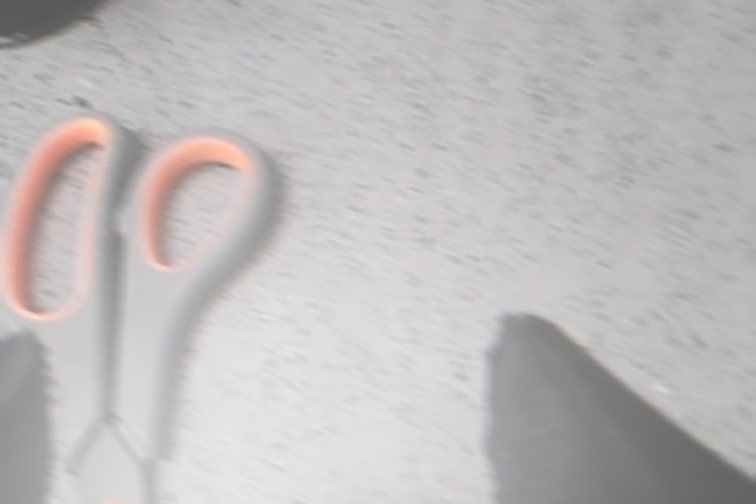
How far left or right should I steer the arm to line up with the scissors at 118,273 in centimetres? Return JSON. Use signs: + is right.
{"right_cm": -4.1}
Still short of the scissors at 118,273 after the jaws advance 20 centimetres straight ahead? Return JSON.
{"answer": false}
